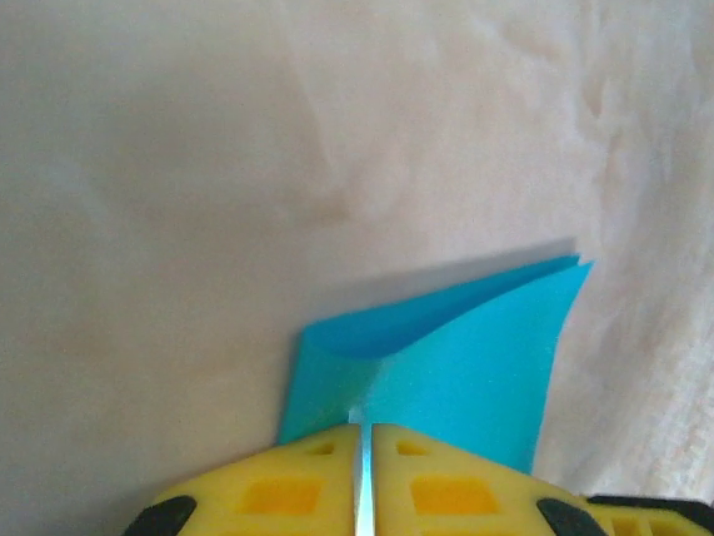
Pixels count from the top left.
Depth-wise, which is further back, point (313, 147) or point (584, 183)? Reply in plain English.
Point (584, 183) is more distant.
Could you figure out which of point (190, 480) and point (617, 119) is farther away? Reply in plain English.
That would be point (617, 119).
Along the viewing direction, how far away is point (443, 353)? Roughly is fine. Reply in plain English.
About 4 in.
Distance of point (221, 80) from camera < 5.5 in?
yes
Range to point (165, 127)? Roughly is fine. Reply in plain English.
It's roughly 2 in from the lens.
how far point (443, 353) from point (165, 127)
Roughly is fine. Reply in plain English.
About 3 in apart.
